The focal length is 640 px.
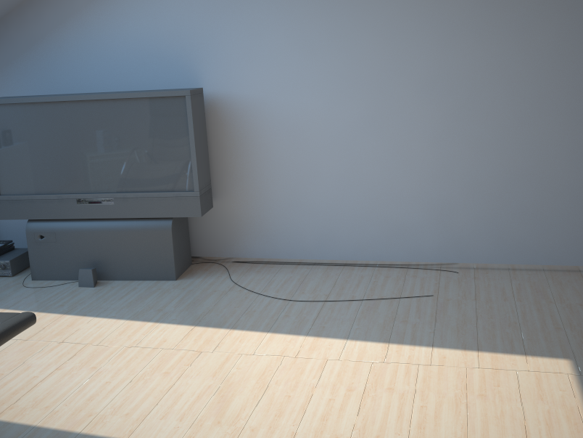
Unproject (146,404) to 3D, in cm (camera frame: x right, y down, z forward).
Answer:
(-72, 92, 325)

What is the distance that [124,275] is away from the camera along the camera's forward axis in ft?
16.7

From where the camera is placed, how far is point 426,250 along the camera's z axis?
4.94 meters

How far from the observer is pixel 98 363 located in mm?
3728

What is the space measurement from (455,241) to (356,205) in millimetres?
803

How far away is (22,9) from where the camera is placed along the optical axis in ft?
17.3

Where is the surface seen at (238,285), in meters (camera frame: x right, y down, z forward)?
(-0.39, 0.50, 4.83)

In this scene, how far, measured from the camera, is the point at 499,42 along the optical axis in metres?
4.42

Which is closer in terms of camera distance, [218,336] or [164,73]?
[218,336]

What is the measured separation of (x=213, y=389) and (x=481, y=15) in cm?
306

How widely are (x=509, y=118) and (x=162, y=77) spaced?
269 centimetres

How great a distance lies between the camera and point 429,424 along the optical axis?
9.59 ft

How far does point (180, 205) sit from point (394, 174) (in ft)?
5.38

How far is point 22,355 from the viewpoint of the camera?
3895 millimetres

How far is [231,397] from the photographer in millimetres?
3265

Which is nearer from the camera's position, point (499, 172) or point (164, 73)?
point (499, 172)

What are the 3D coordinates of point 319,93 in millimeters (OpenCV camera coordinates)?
(212, -951, 4841)

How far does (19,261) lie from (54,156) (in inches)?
41.4

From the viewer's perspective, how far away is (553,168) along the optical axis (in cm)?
455

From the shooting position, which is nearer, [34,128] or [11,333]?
[11,333]

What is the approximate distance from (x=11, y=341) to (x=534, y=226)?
12.0 ft

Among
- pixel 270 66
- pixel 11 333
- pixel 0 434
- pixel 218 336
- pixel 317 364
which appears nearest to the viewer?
pixel 11 333

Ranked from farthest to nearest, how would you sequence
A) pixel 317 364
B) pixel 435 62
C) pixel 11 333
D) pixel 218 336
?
pixel 435 62 → pixel 218 336 → pixel 317 364 → pixel 11 333
